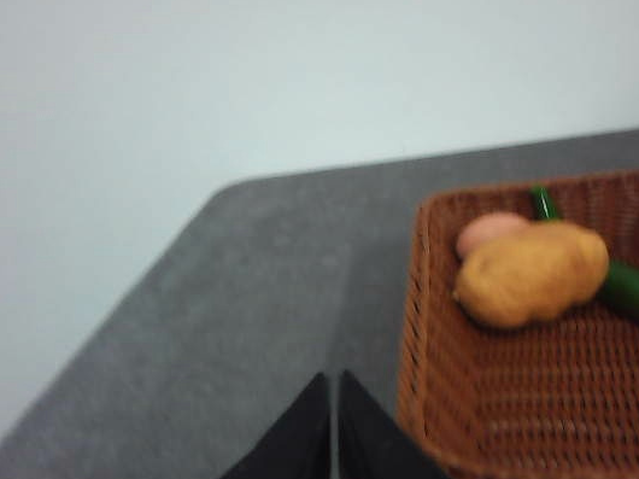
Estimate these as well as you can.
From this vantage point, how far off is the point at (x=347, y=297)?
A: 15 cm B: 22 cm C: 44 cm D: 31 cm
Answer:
C
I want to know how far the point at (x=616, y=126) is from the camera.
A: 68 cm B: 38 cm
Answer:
A
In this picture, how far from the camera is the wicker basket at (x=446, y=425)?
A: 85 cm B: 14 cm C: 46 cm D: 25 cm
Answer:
D
